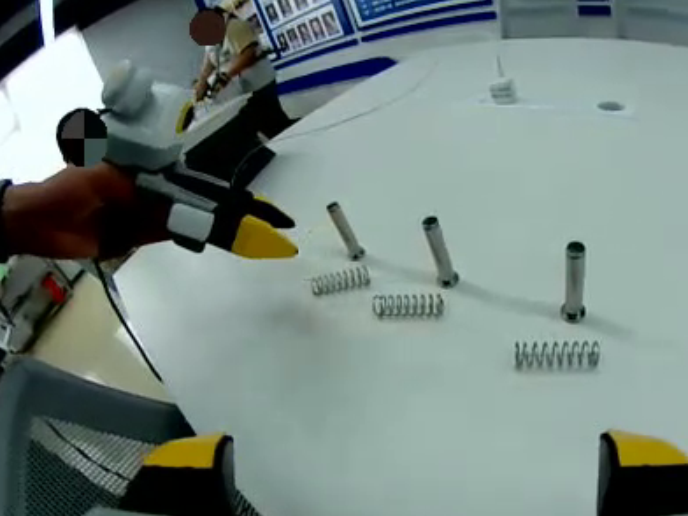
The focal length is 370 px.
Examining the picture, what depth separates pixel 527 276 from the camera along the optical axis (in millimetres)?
246

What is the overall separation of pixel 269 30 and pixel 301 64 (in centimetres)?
55.5

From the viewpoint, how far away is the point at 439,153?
0.45m

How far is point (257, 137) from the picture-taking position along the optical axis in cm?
70.0

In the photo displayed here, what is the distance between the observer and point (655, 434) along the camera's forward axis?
12.4 centimetres

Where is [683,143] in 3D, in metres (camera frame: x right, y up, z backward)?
(0.378, 0.140, -0.273)

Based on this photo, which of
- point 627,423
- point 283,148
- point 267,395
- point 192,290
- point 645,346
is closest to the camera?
point 627,423

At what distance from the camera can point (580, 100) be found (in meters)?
0.43

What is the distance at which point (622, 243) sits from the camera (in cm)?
22.5

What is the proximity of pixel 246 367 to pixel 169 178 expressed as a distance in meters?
0.17

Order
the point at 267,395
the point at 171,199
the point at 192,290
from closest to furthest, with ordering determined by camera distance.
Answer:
1. the point at 171,199
2. the point at 267,395
3. the point at 192,290

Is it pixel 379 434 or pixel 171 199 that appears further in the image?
pixel 171 199

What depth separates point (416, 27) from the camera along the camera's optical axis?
7.392 ft

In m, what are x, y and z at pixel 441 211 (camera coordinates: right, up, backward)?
(0.094, 0.046, -0.348)

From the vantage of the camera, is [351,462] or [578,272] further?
[351,462]

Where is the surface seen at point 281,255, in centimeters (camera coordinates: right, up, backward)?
(-4.9, 0.2, -28.6)

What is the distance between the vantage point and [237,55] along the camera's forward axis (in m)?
2.13

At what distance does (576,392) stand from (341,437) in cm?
14.4

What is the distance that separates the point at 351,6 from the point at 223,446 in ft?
10.28

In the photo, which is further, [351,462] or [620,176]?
[620,176]

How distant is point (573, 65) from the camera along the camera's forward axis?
57.0 cm

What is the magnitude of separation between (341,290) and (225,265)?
19.8 cm

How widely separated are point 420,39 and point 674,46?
207.3 centimetres
